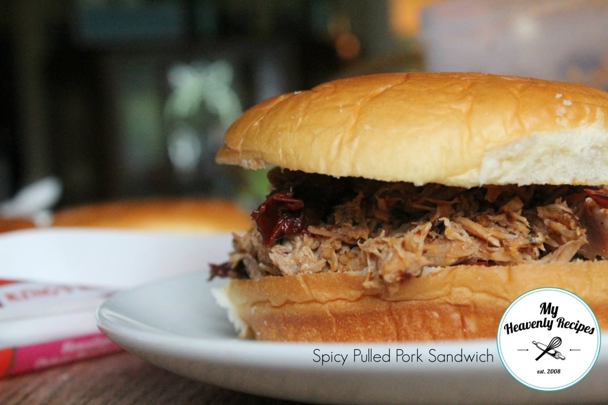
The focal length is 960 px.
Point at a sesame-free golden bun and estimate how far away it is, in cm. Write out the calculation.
Location: (158, 215)
Endpoints: (54, 215), (249, 216)
Size in the image = sqrt((249 - 54)^2 + (216 - 215)^2) = 195 px
Physical size: about 9.5 cm
Depth = focal length * physical size / size in the image = 960 * 9.5 / 195 = 46.8 cm
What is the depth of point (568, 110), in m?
0.223
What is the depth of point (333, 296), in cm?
23.6
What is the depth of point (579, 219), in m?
0.239
